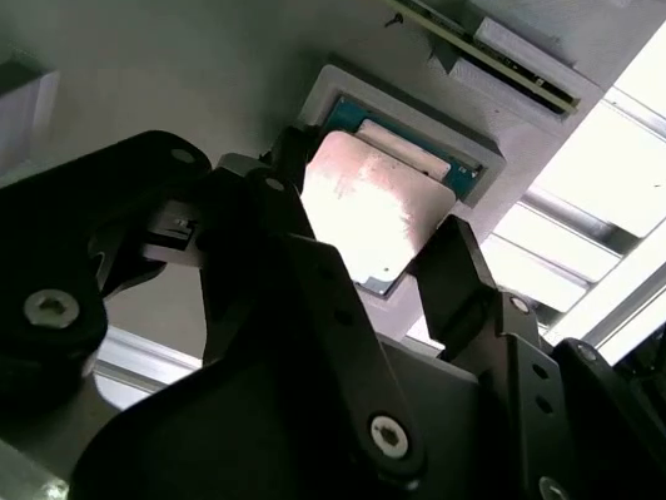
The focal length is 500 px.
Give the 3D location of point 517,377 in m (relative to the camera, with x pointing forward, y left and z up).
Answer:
(0.091, -0.034, -0.023)

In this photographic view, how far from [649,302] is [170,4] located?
194mm

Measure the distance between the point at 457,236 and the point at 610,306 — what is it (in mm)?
90

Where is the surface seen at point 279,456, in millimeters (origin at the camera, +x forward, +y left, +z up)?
(66, 7, -27)

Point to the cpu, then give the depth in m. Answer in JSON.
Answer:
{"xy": [376, 211], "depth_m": 0.145}

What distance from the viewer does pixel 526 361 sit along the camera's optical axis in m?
0.097

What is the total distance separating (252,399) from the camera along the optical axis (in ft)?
0.234

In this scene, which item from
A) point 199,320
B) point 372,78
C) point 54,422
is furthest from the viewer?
point 199,320

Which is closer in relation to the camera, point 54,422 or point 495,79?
point 54,422

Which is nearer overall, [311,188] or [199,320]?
[311,188]

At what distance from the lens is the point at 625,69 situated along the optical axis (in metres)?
0.133

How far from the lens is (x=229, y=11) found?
130mm

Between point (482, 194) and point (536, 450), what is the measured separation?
0.084 m

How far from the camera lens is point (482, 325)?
4.71 inches

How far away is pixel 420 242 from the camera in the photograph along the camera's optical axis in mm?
151

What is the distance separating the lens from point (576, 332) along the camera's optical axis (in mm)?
198

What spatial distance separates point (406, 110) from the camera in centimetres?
13.2

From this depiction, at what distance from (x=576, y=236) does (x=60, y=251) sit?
0.160m
